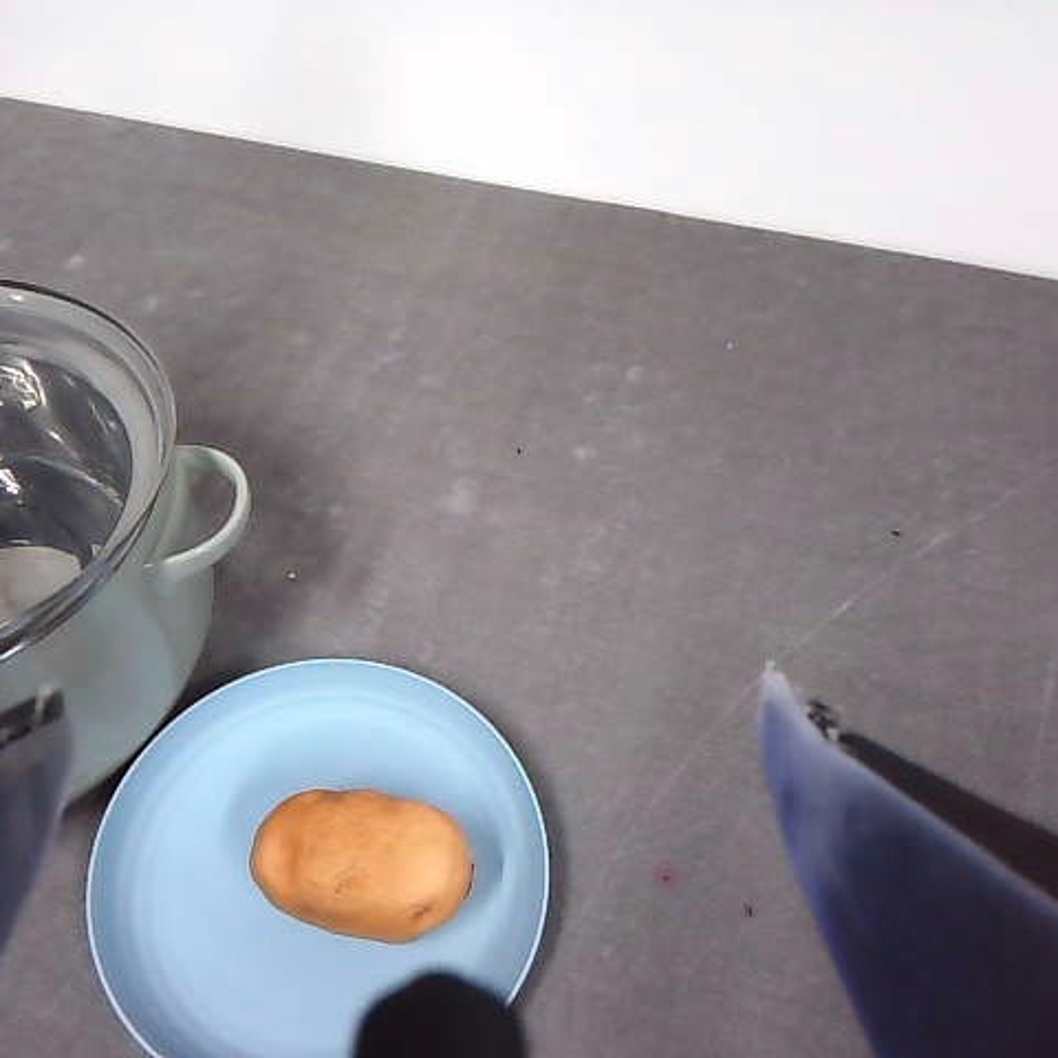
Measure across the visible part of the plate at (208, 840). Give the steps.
True span ≈ 20.1 cm
Edges: (91, 858), (549, 858)
Span in pixels = 549 − 91 = 458 px
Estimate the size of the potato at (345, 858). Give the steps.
True span ≈ 9.1 cm
Edges: (256, 836), (468, 889)
Span in pixels = √((468 − 256)² + (889 − 836)²) = 219 px
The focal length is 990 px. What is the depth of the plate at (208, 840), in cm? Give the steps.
Depth = focal length × true span / span in pixels = 990 × 20.1 / 458 = 43.4 cm
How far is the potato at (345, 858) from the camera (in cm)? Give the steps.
Depth = focal length × true span / span in pixels = 990 × 9.1 / 219 = 41.1 cm
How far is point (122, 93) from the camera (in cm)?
87.4
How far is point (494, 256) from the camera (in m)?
0.753
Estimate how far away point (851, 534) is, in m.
0.578
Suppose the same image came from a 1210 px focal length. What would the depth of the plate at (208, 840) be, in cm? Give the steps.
Depth = focal length × true span / span in pixels = 1210 × 20.1 / 458 = 53.1 cm
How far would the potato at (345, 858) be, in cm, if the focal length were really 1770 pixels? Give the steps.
Depth = focal length × true span / span in pixels = 1770 × 9.1 / 219 = 73.5 cm
